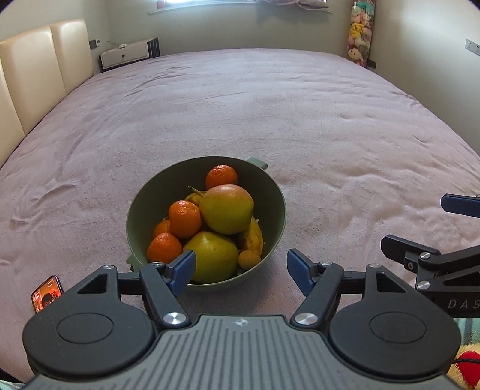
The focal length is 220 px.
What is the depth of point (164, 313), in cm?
6.4
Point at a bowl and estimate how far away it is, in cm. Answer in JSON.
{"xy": [167, 187], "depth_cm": 31.6}
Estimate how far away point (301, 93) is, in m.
0.693
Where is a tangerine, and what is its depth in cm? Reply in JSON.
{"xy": [222, 175], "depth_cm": 30.4}
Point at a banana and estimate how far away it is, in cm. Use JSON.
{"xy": [249, 240], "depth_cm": 28.0}
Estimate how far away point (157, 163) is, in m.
0.434
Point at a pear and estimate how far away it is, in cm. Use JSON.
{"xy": [225, 206], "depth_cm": 26.1}
